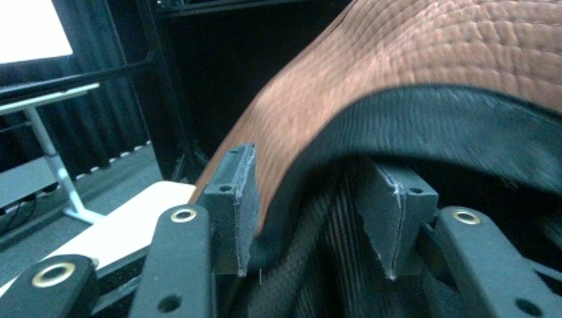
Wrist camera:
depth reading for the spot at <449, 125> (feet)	0.3
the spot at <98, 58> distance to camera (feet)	6.3
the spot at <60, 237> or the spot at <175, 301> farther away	spot at <60, 237>
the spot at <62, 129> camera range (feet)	6.3
